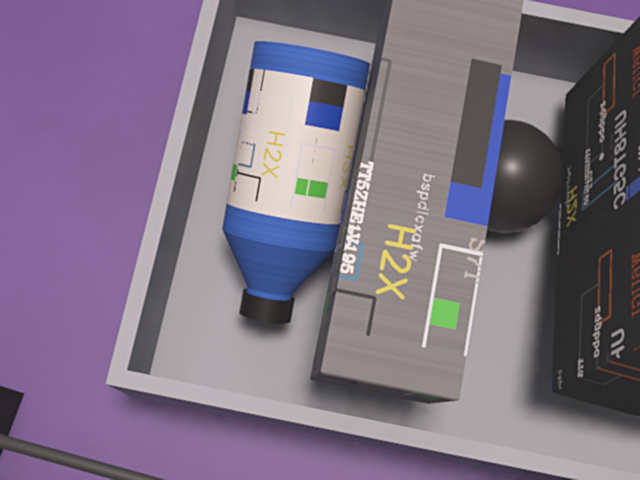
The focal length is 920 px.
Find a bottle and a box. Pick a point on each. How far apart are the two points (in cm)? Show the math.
Bottle: pixel (291, 170), depth ≈ 48.0 cm
Box: pixel (419, 200), depth ≈ 44.5 cm
Offset in the image plane ≈ 6.5 cm
Depth offset = 48.0 - 44.5 = 3.5 cm
Distance = √(offset in the image plane² + depth offset²) = √(6.5² + 3.5²) = 7.4 cm
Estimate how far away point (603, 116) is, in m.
0.508
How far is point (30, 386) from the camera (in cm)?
53.8
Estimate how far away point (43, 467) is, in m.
0.527
